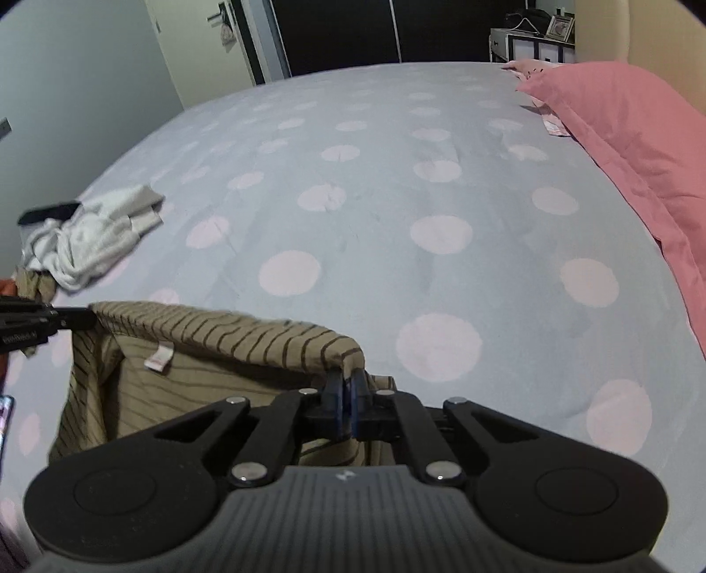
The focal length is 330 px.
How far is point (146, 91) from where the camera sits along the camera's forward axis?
1778 mm

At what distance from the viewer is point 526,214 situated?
1.163ft

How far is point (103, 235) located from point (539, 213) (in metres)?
0.653

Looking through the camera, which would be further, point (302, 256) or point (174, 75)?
point (174, 75)

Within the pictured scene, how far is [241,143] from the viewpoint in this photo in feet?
2.279

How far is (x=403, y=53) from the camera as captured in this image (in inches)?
67.51

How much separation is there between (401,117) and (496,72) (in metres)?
0.634

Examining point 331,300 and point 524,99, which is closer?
point 331,300

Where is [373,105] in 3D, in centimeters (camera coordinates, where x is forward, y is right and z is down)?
(71.5, 6.1, -47.9)

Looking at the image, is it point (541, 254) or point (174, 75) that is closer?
point (541, 254)

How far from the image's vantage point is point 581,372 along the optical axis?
0.219 meters

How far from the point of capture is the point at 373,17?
1563 mm

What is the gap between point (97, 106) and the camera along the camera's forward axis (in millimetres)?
1411

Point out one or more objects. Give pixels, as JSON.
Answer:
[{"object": "white neck label", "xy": [158, 356]}]

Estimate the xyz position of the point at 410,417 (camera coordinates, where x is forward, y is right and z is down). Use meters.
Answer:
(0.081, 0.016, 0.031)

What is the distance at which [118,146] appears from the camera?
1.678 m

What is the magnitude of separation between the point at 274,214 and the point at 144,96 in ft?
7.895
